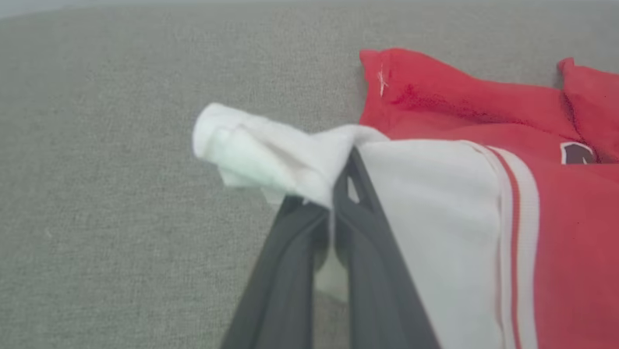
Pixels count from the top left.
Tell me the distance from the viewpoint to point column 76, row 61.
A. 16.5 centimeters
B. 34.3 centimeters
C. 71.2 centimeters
B

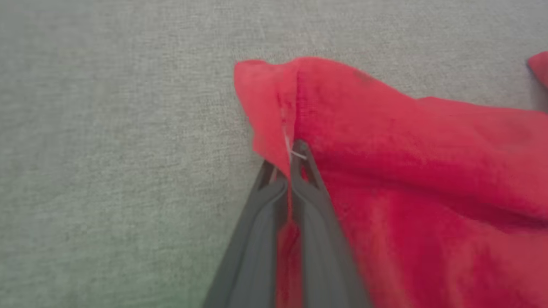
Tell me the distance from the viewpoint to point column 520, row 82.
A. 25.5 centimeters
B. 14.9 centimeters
B

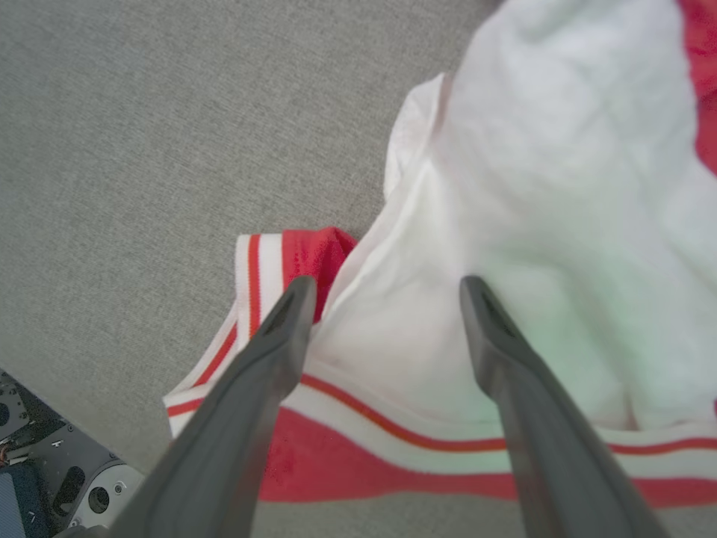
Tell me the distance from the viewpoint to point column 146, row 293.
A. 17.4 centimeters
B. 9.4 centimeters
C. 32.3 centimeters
A

